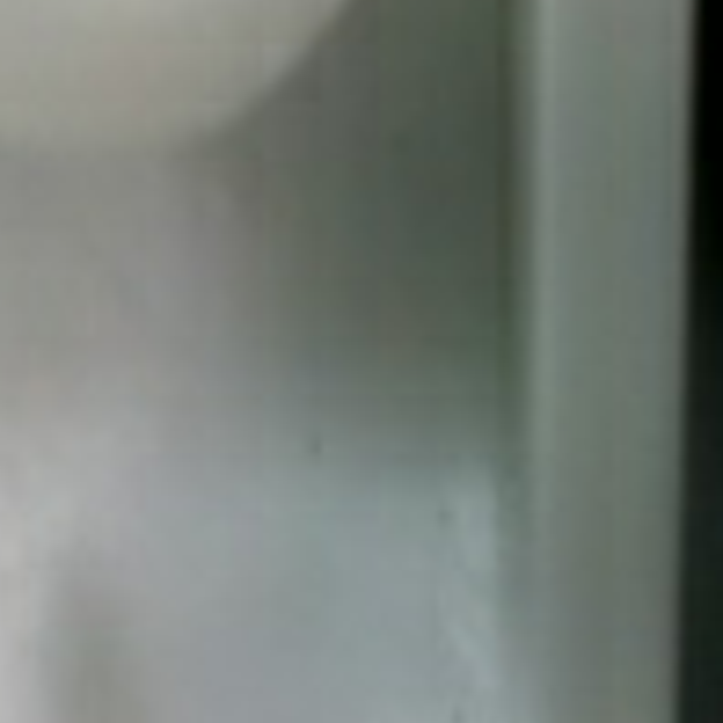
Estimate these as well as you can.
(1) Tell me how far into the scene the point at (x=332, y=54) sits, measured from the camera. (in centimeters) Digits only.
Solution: 9
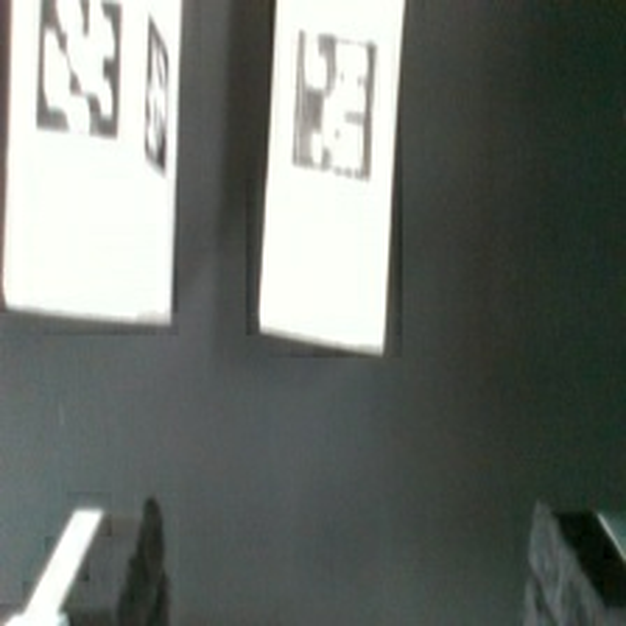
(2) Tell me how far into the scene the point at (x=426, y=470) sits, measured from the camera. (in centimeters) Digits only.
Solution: 14
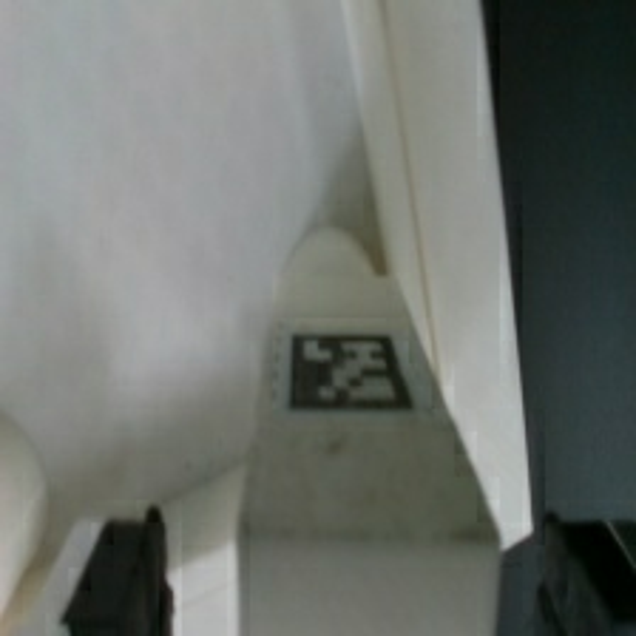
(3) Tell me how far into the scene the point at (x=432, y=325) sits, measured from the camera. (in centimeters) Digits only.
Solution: 12
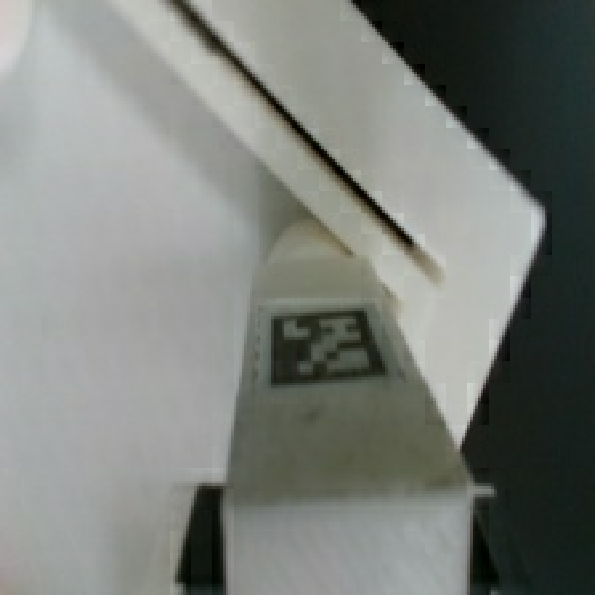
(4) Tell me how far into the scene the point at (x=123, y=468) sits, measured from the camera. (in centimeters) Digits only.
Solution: 15
